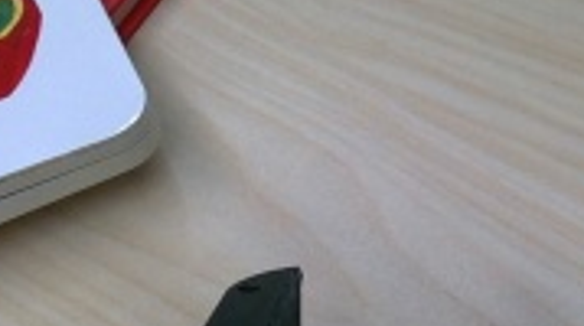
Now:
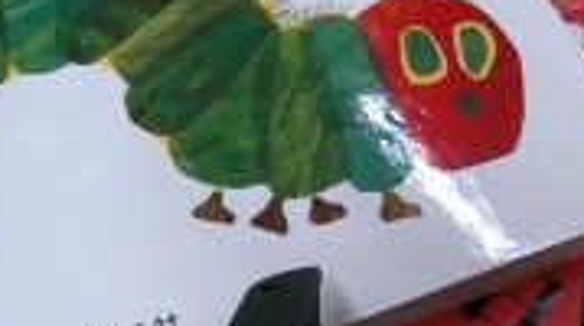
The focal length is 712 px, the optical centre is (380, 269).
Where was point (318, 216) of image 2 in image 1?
moved
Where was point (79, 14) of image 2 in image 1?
out of view
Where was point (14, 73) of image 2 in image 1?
out of view
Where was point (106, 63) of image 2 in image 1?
out of view
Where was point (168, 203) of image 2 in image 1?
out of view
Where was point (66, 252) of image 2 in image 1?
out of view
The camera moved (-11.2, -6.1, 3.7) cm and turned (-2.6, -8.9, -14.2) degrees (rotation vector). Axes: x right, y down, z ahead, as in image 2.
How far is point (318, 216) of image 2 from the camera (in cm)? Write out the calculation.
In image 1: it moved, so can't triangulate
Depth: about 10.1 cm
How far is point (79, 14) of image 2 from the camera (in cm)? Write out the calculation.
In image 1: out of view, so can't triangulate
Depth: about 12.6 cm
